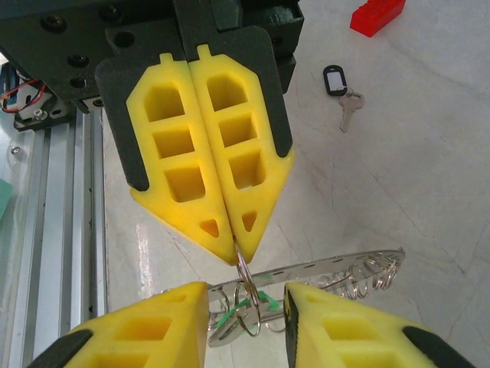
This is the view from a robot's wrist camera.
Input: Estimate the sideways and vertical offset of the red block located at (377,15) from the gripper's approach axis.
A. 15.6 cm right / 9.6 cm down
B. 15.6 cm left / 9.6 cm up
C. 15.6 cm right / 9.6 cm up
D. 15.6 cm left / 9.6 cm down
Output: C
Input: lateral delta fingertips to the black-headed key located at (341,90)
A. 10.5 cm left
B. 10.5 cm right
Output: B
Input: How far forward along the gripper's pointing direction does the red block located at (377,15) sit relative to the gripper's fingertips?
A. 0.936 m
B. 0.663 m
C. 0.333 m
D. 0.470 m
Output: C
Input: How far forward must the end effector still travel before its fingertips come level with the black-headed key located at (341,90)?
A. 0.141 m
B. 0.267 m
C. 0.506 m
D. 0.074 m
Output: B
